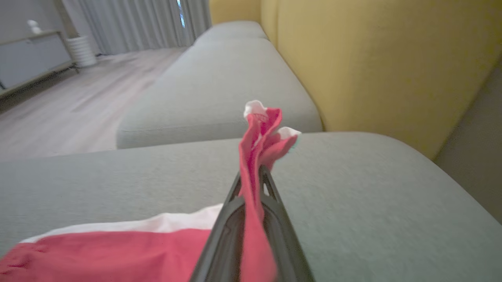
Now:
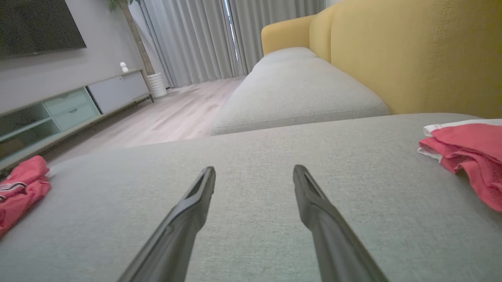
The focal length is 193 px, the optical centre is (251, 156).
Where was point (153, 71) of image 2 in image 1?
[76, 33]
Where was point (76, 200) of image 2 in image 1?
out of view
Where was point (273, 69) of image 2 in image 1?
[212, 49]
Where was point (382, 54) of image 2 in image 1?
[318, 52]
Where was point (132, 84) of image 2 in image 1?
[46, 49]
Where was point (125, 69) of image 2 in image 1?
[37, 30]
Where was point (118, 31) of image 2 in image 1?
out of view
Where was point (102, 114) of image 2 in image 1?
[4, 89]
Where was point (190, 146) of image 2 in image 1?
[56, 179]
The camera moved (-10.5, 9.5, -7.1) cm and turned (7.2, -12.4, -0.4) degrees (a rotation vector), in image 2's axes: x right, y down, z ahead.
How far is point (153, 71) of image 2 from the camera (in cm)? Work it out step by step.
In image 1: (76, 33)
Lens distortion: too large to triangulate
Estimated depth ≈ 307.4 cm
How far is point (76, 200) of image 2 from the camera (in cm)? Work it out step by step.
In image 1: out of view, so can't triangulate
Estimated depth ≈ 31.1 cm
